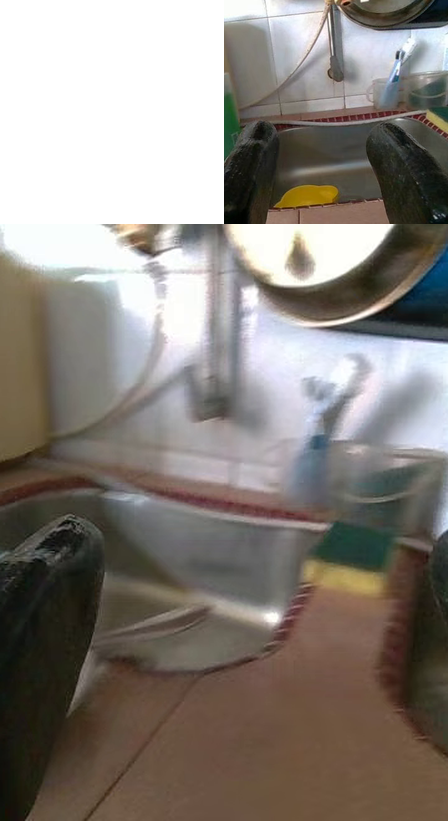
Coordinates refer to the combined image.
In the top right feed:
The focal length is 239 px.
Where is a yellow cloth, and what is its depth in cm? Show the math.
Pixel: (307, 196)
Edge pixels: (280, 198), (339, 192)
Span in pixels = √((339 − 280)² + (198 − 192)²) = 59 px
Physical span ≈ 12.4 cm
Distance = focal length × physical span / span in pixels = 239 × 12.4 / 59 = 50.2 cm
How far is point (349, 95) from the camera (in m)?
0.69
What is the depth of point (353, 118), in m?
0.63
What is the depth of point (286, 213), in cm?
31.3
